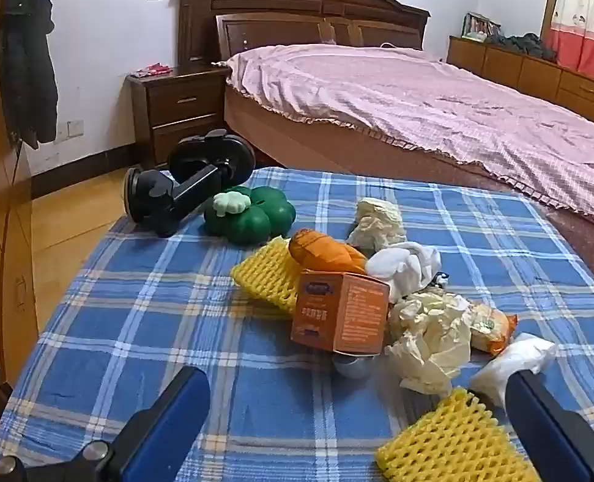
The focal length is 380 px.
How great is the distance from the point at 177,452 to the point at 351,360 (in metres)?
0.157

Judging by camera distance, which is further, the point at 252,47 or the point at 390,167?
the point at 252,47

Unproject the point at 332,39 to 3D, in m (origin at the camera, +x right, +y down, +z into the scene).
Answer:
(0.185, -1.331, 2.220)

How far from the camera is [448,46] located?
3.109 m

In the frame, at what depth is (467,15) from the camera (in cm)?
301.2

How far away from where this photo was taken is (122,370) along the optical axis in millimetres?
243

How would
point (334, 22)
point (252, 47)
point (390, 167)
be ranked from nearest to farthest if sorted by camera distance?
point (390, 167) < point (252, 47) < point (334, 22)

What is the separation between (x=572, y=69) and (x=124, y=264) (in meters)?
3.475

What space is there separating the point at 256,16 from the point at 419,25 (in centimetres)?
156.7

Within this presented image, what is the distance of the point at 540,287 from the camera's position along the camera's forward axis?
12.63 inches

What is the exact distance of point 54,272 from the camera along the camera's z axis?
47.08 inches

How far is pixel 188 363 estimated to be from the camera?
25.3cm

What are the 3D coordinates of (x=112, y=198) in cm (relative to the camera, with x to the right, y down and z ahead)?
(-89.2, -21.0, 165.1)

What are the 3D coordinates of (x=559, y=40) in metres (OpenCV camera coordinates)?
(2.185, -1.850, 2.353)

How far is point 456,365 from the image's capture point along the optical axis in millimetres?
213

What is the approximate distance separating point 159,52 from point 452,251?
196.8 centimetres

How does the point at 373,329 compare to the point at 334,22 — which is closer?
the point at 373,329

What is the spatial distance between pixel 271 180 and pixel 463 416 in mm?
381

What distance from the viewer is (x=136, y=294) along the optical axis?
1.017ft

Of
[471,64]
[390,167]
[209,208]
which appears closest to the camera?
[209,208]

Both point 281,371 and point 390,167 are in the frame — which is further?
point 390,167

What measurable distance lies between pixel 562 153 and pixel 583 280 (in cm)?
88.1

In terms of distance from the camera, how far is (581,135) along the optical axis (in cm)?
124.4
